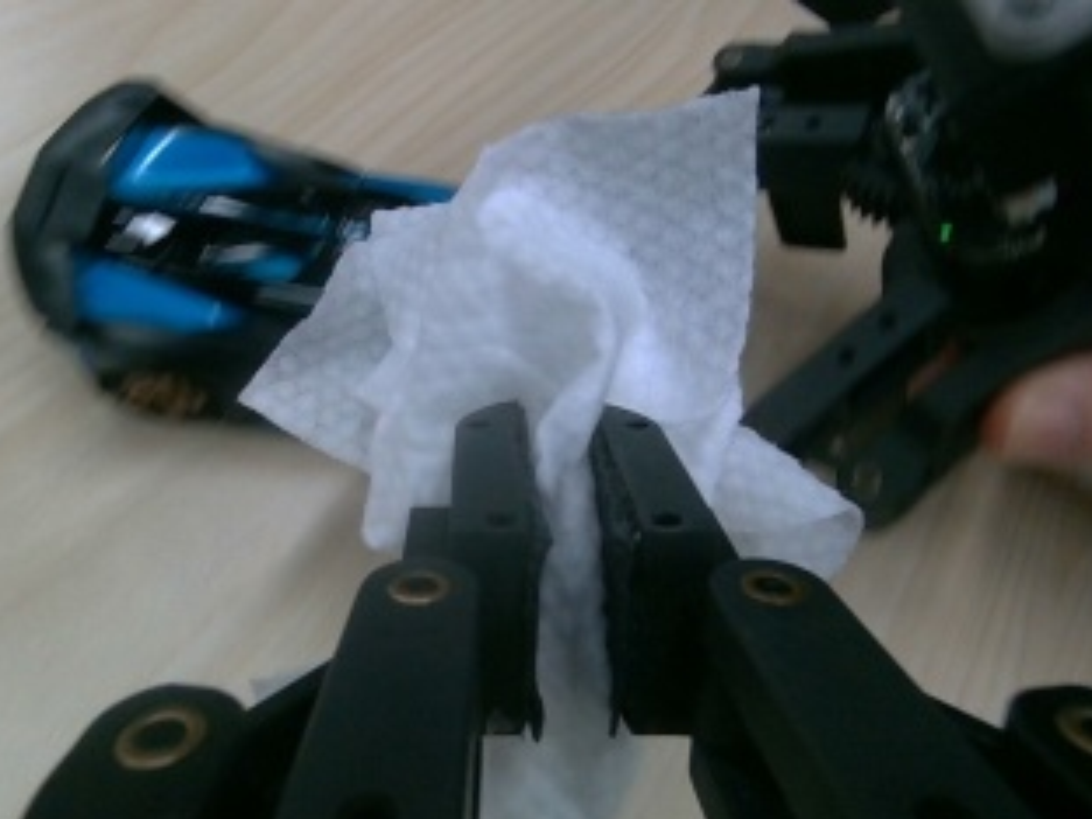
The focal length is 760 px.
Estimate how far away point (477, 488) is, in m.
0.078
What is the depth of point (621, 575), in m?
0.077
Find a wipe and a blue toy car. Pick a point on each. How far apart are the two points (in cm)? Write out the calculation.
Wipe: pixel (547, 292), depth ≈ 10.0 cm
Blue toy car: pixel (183, 222), depth ≈ 15.9 cm
Offset in the image plane ≈ 7.5 cm
Depth offset = 15.9 - 10.0 = 5.9 cm
Total distance = sqrt(offset in the image plane^2 + depth offset^2) = sqrt(7.5^2 + 5.9^2) = 9.5 cm
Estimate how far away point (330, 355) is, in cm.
10.7
